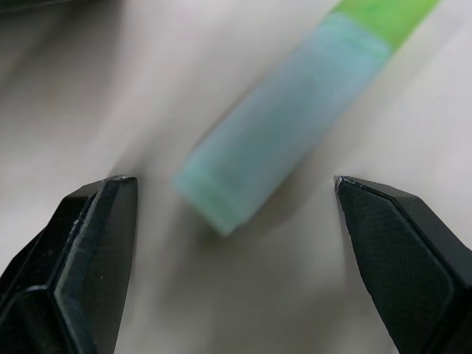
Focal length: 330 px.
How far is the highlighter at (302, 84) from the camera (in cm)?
10.0
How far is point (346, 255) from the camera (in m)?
0.095
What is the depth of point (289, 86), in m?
0.096
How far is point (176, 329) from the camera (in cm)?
8.9
